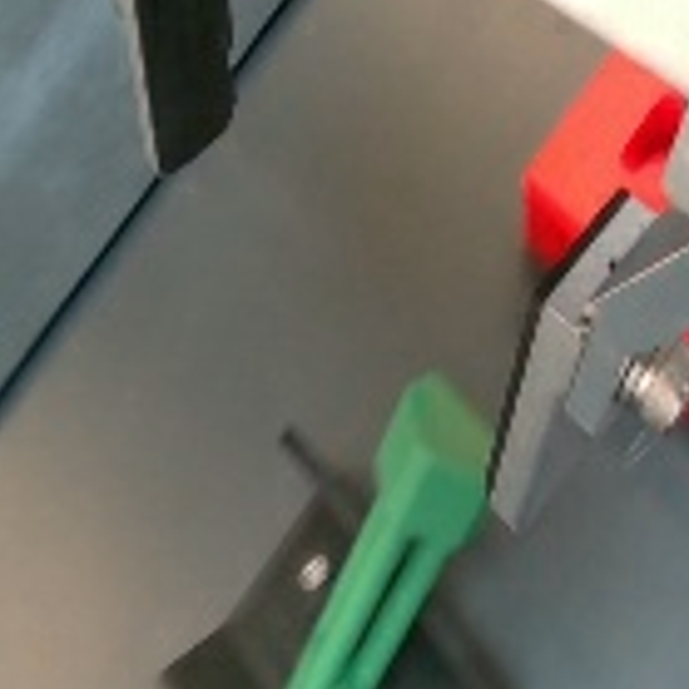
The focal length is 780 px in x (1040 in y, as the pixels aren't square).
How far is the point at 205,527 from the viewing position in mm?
389

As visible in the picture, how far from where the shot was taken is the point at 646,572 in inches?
13.28

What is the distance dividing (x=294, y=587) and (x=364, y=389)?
0.081 meters

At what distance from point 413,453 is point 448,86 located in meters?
0.212

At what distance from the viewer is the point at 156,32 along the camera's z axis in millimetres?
146

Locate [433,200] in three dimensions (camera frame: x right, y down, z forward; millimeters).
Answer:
(45, -54, 404)

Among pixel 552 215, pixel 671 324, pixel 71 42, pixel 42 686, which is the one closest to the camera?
pixel 671 324

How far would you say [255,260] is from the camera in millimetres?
420

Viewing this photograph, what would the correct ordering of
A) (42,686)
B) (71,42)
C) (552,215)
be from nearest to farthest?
(552,215) < (42,686) < (71,42)

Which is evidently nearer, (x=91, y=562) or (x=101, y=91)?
(x=91, y=562)

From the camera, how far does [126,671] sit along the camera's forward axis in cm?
38.0

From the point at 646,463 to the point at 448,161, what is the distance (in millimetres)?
149

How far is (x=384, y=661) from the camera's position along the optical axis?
30.2cm

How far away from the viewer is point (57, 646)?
39.2 centimetres

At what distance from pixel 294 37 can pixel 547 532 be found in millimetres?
249

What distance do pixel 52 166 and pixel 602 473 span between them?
1.011ft

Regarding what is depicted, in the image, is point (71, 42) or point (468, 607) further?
point (71, 42)

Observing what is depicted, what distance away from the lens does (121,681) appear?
37.9 cm

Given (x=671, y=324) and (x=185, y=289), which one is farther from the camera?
(x=185, y=289)

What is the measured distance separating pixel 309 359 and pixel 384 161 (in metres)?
0.089

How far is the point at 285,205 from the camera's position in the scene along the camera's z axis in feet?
1.391

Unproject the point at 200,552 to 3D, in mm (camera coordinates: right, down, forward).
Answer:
(-73, 80, 386)

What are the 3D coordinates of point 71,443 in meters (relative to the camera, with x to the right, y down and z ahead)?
(-0.151, 0.041, 0.419)
